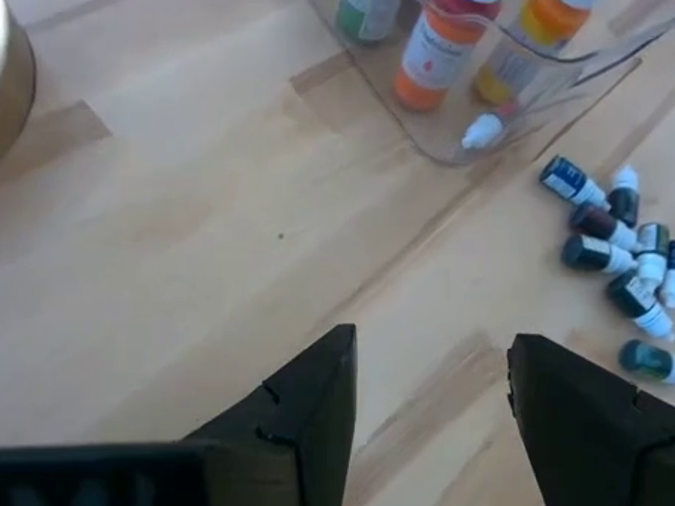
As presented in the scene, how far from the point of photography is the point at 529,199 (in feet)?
0.982

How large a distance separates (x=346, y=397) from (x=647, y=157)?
13.86 inches

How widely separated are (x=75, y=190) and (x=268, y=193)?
89mm

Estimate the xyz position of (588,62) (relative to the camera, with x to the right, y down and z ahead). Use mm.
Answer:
(191, -145, 349)

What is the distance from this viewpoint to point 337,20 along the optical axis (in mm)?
308

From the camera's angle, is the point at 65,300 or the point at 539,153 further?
the point at 539,153

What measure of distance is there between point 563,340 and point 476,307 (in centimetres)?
5.8

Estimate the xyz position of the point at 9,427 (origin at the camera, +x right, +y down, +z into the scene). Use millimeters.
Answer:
(-129, 70, 206)

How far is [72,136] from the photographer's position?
9.99 inches

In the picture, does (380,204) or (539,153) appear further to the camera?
(539,153)

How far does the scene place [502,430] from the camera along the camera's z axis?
9.58 inches

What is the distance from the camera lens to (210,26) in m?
0.294

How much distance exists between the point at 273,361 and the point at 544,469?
0.543ft

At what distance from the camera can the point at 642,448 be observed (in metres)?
0.056

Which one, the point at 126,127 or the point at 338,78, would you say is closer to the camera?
the point at 126,127

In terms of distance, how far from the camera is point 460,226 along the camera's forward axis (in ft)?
0.924

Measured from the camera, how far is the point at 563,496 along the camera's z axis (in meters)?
0.076

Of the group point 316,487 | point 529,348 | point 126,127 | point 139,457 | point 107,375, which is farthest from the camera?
point 126,127

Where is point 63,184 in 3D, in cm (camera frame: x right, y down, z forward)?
(-12.8, -3.2, 24.5)

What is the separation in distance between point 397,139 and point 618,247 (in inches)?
6.02

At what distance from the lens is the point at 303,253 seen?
0.256 m

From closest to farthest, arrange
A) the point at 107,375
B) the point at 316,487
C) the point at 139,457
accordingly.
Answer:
1. the point at 139,457
2. the point at 316,487
3. the point at 107,375

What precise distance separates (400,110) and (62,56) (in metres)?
0.184
